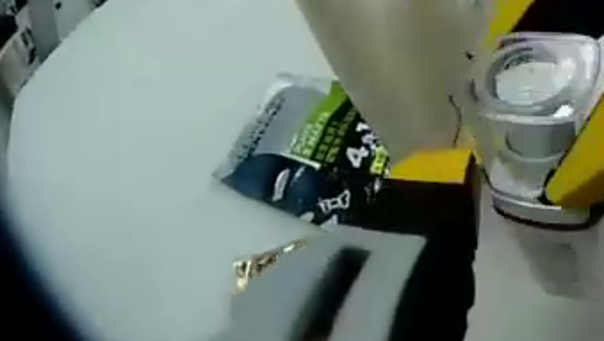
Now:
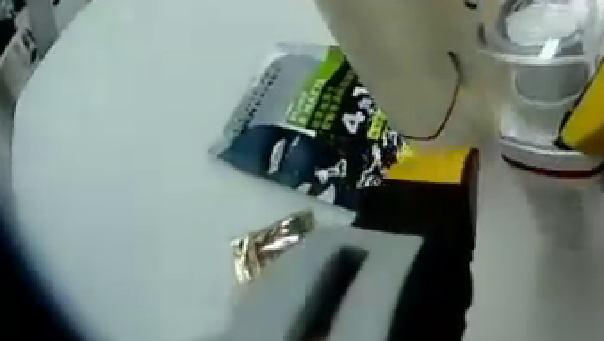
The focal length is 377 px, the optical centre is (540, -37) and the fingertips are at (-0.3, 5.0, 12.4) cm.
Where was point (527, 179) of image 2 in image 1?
[517, 230]
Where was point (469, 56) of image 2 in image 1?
[464, 107]
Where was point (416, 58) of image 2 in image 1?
[416, 102]
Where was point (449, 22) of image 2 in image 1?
[450, 68]
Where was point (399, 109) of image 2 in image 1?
[400, 147]
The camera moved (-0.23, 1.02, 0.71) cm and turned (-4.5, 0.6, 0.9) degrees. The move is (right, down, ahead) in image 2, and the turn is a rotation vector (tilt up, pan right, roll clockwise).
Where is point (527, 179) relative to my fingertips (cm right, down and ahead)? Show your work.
In image 1: (517, 230)
Lens distortion: too large to triangulate
Depth: about 9.8 cm
Right of the camera: about -0.4 cm
Down from the camera: about 6.3 cm
Offset = (right, down, depth) - fingertips = (-0.4, 6.3, 9.8) - (-0.3, 5.0, 12.4) = (-0.1, 1.3, -2.6) cm
Would closing now pinch that exact spot? maybe
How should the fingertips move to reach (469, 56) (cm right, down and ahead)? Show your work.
In image 1: (464, 107)
Lens distortion: too large to triangulate
Depth: about 16.6 cm
Right of the camera: about -3.3 cm
Down from the camera: about 4.2 cm
Offset = (right, down, depth) - fingertips = (-3.3, 4.2, 16.6) - (-0.3, 5.0, 12.4) = (-3.0, -0.8, 4.2) cm
Would closing now pinch that exact spot? no
